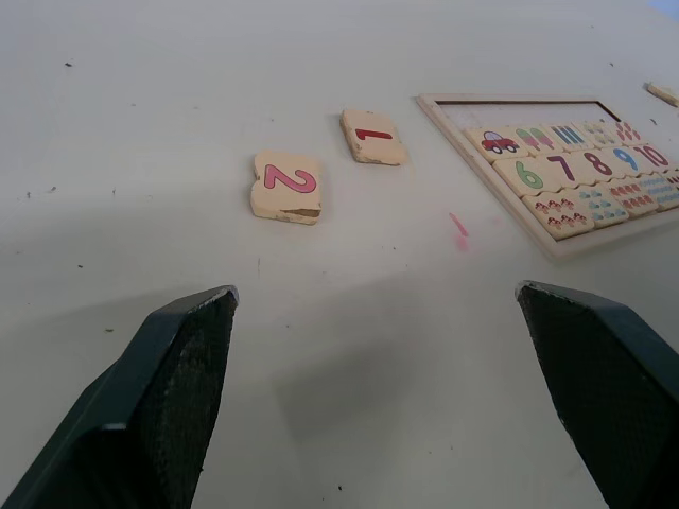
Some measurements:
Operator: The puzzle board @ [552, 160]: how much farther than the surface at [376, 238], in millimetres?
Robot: About 79 mm
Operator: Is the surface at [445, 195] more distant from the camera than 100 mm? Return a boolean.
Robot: True
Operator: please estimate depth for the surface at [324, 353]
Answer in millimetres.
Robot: About 131 mm
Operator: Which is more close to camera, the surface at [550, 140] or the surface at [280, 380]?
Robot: The surface at [280, 380]
